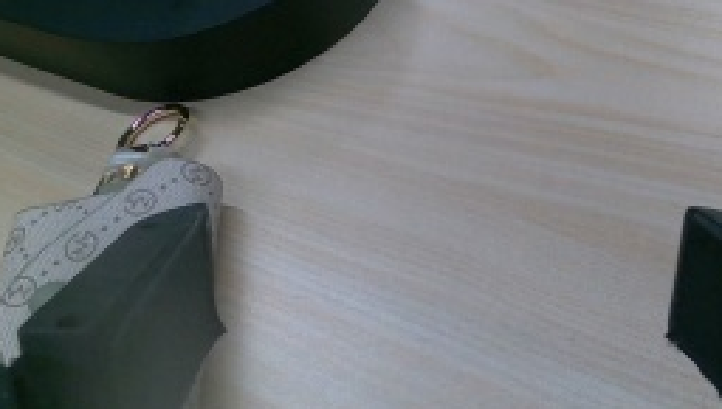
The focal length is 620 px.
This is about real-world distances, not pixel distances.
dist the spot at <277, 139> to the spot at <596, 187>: 103 millimeters
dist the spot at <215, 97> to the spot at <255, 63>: 21 millimeters
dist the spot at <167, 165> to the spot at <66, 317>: 113 millimeters
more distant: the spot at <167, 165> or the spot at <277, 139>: The spot at <277, 139>
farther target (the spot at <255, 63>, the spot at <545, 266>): The spot at <255, 63>
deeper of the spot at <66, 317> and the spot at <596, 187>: The spot at <596, 187>
